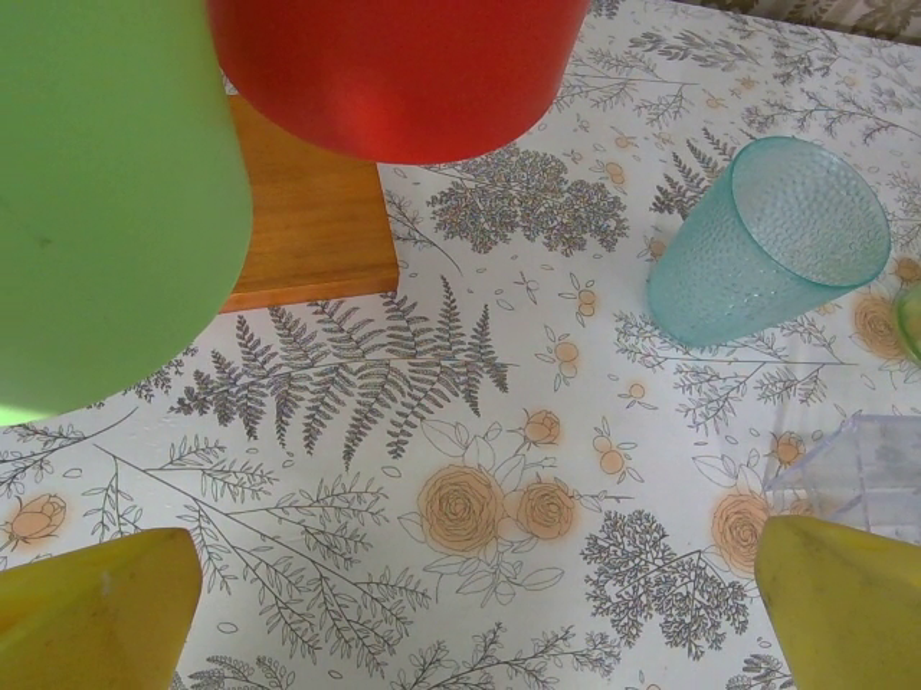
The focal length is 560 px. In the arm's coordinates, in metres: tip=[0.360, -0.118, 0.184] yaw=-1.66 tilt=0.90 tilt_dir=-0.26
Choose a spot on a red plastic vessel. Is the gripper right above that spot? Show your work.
Red plastic vessel: pixel (395, 79)
Spot straight below the gripper: (392, 582)
Error right in the image ≈ -0.020 m
Error up in the image ≈ 0.076 m
Image right, in the arm's axes = (cos(yaw), sin(yaw)) = (cos(-1.66), sin(-1.66)) = (-0.089, -0.996)
Image up, in the arm's axes = (-sin(yaw), cos(yaw)) = (0.996, -0.089)
Move = error right · image right + error up · image up = -0.020 · (-0.089, -0.996) + 0.076 · (0.996, -0.089) = (0.077, 0.013) m
New position = tip + move = (0.360, -0.118) + (0.077, 0.013) = (0.437, -0.105) m
Length of the move = √(0.077² + 0.013²) = 0.078 m
Lined up (within 0.02 m)? 0.078 ≥ 0.02, so no
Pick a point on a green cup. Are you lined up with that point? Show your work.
Green cup: pixel (161, 197)
Spot straight below the gripper: (392, 582)
Error right in the image ≈ -0.053 m
Error up in the image ≈ 0.047 m
Image right, in the arm's axes = (cos(yaw), sin(yaw)) = (cos(-1.66), sin(-1.66)) = (-0.089, -0.996)
Image up, in the arm's axes = (-sin(yaw), cos(yaw)) = (0.996, -0.089)
Move = error right · image right + error up · image up = -0.053 · (-0.089, -0.996) + 0.047 · (0.996, -0.089) = (0.052, 0.049) m
New position = tip + move = (0.360, -0.118) + (0.052, 0.049) = (0.412, -0.069) m
Length of the move = √(0.052² + 0.049²) = 0.071 m
Lined up (within 0.02 m)? 0.071 ≥ 0.02, so no
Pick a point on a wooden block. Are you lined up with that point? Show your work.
Wooden block: pixel (321, 245)
Spot straight below the gripper: (392, 582)
Error right in the image ≈ -0.045 m
Error up in the image ≈ 0.153 m
Image right, in the arm's axes = (cos(yaw), sin(yaw)) = (cos(-1.66), sin(-1.66)) = (-0.089, -0.996)
Image up, in the arm's axes = (-sin(yaw), cos(yaw)) = (0.996, -0.089)
Move = error right · image right + error up · image up = -0.045 · (-0.089, -0.996) + 0.153 · (0.996, -0.089) = (0.156, 0.031) m
New position = tip + move = (0.360, -0.118) + (0.156, 0.031) = (0.516, -0.087) m
Length of the move = √(0.156² + 0.031²) = 0.159 m
Lined up (within 0.02 m)? 0.159 ≥ 0.02, so no
